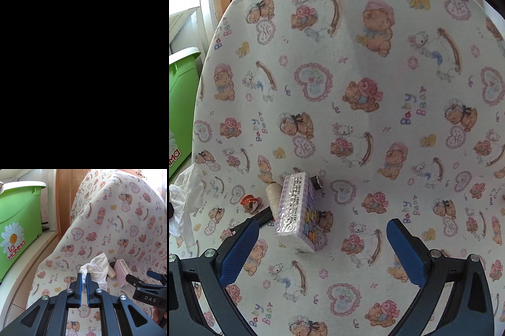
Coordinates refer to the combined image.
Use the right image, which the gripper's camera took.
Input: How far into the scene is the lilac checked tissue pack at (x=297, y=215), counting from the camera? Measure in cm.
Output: 12.8 cm
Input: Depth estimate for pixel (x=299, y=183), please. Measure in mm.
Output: 155 mm
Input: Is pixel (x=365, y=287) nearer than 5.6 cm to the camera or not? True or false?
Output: false
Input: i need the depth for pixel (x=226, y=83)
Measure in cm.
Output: 12.7 cm
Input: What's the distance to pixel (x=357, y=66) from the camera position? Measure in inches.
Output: 4.2 in
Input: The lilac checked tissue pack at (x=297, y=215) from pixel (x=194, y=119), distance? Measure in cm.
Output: 18.6 cm
